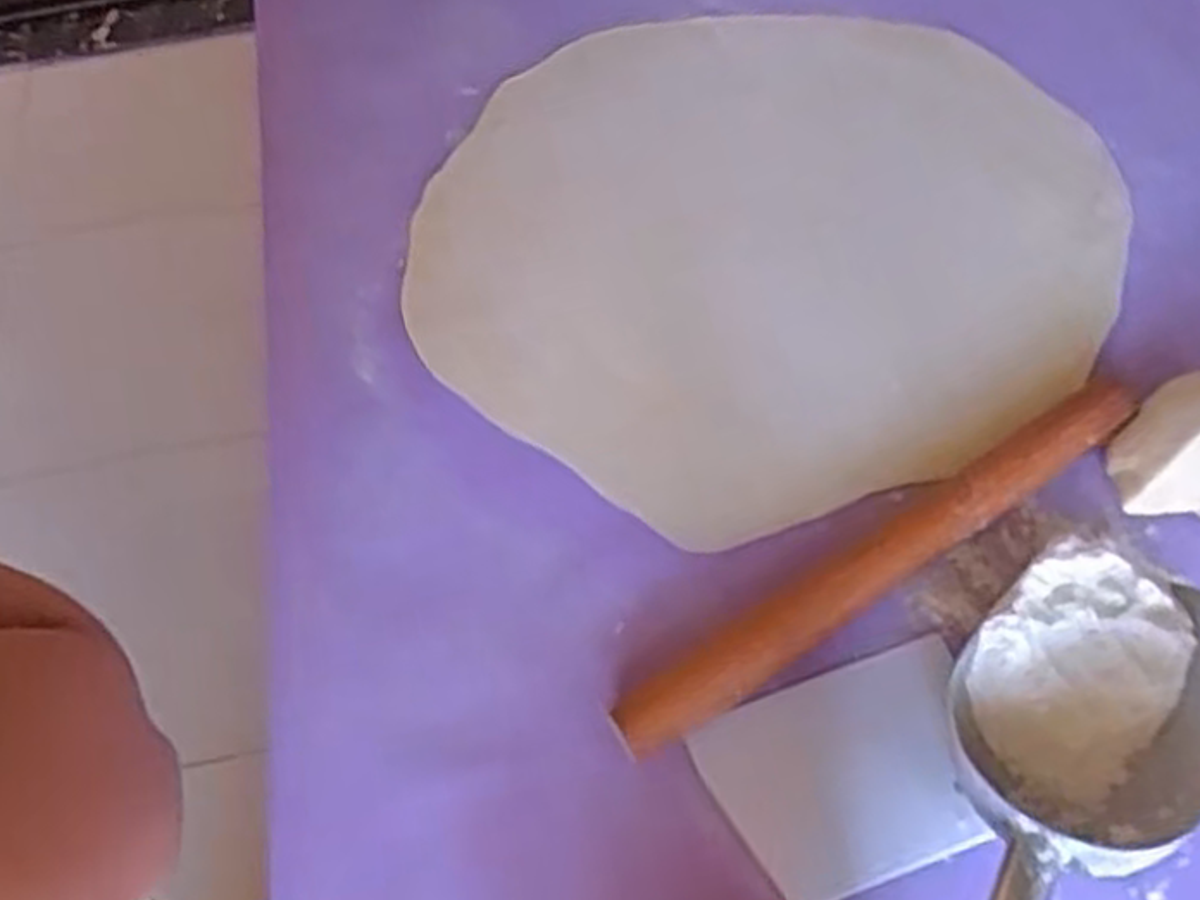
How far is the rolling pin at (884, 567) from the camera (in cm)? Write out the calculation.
Opposite edges: (618, 735), (1133, 398)
True size ≈ 27.2 cm
Size in the image = sqrt((1133 - 618)^2 + (735 - 398)^2) = 615 px
Focal length ≈ 1160 px
Depth = focal length * true size / size in the image = 1160 * 27.2 / 615 = 51.3 cm
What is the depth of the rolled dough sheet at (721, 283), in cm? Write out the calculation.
Opposite edges: (398, 287), (1123, 283)
True size ≈ 39.6 cm
Size in the image = sqrt((1123 - 398)^2 + (287 - 283)^2) = 725 px
Depth = focal length * true size / size in the image = 1160 * 39.6 / 725 = 63.4 cm
